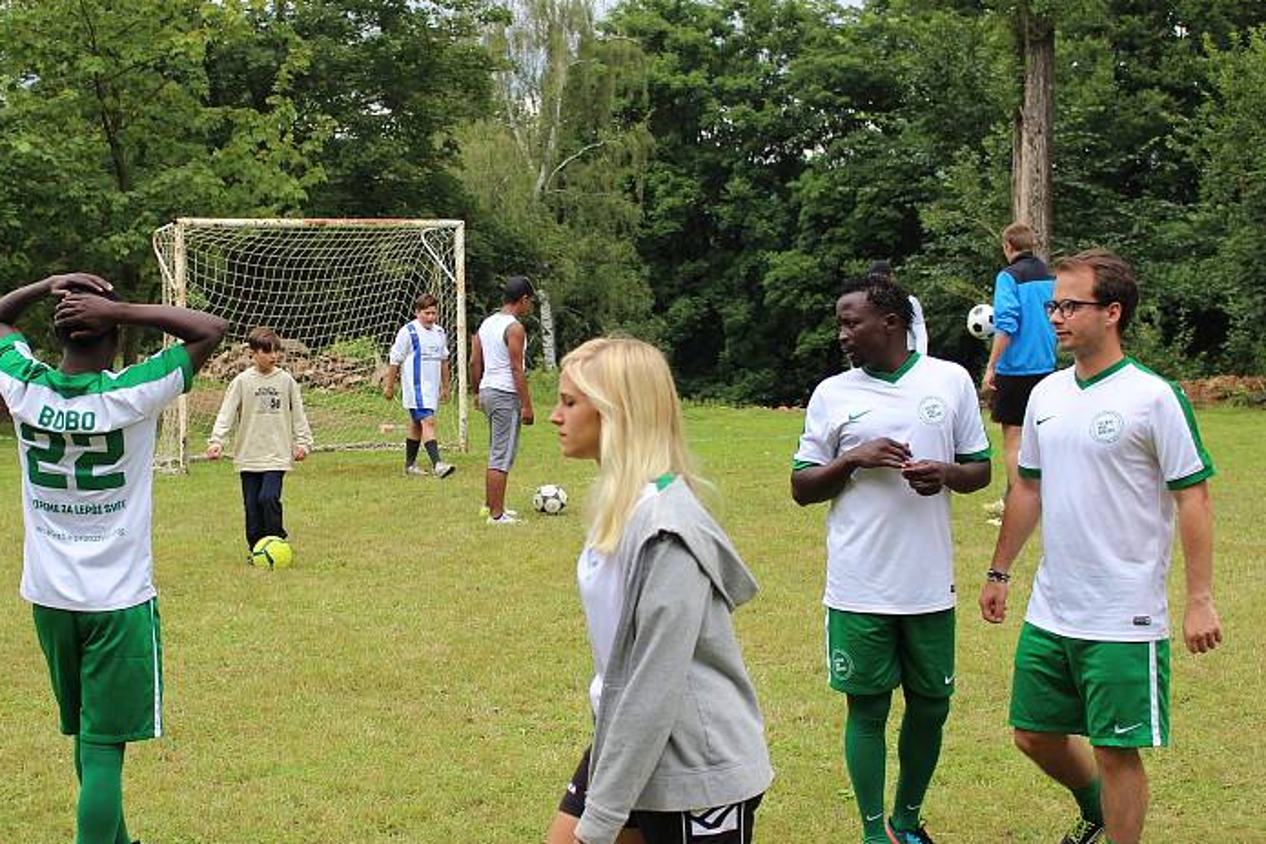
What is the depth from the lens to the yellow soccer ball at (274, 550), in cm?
1085.9
